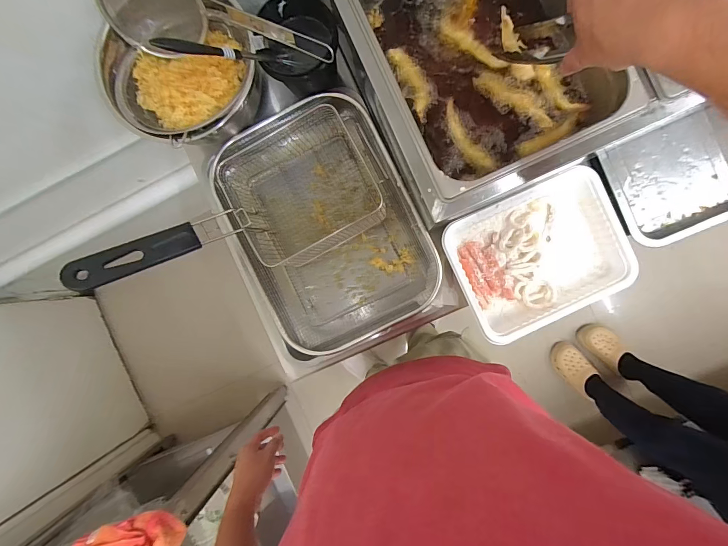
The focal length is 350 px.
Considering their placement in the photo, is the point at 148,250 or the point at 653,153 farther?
the point at 653,153

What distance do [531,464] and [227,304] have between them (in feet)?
5.672

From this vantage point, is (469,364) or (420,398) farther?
(469,364)

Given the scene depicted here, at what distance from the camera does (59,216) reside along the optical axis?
1191 millimetres

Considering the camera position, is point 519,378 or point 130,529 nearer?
point 130,529

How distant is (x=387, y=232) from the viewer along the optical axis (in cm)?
59.6

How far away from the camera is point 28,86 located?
1.077 m

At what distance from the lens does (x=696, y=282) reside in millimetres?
1268

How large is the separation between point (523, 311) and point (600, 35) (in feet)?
1.266

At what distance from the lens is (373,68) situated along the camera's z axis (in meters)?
0.424

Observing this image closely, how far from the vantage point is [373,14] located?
0.488 meters

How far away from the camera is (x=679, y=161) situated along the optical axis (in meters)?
0.550

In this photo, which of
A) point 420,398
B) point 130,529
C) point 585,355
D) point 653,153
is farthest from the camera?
point 585,355

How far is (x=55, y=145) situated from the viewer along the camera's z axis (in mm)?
1197

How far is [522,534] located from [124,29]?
0.731 meters

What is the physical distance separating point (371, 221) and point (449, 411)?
0.335 m

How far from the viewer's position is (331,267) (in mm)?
613

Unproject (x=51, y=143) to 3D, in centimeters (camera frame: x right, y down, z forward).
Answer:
(-101.9, -42.2, 117.5)

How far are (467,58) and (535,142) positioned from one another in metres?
0.148

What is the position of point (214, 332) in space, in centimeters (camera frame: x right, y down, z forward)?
(-72.9, 29.0, 174.7)

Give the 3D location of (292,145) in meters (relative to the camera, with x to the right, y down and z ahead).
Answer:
(-0.116, -0.210, 0.580)

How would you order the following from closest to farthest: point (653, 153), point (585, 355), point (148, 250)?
point (148, 250), point (653, 153), point (585, 355)

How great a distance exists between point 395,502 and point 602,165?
1.865ft
